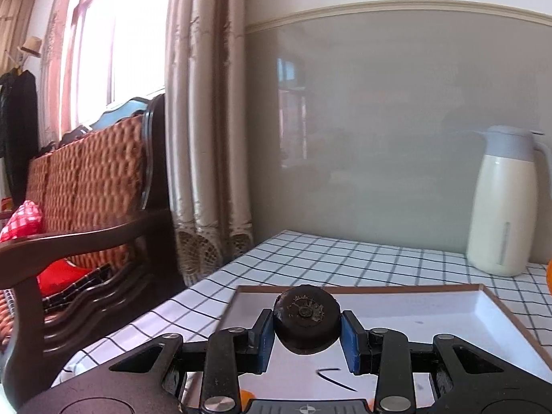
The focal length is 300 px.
Does the dark round fruit at (307, 323) measure less than 40mm from side to side? Reply YES or NO. Answer: YES.
How far apart, point to point, are the dark round fruit at (307, 323) and the cream thermos jug at (505, 202) in millimeters? Number only. Answer: 477
Compute the depth of the dark round fruit at (307, 323) in camera coordinates. Give it in millimeters. Number only. Answer: 130
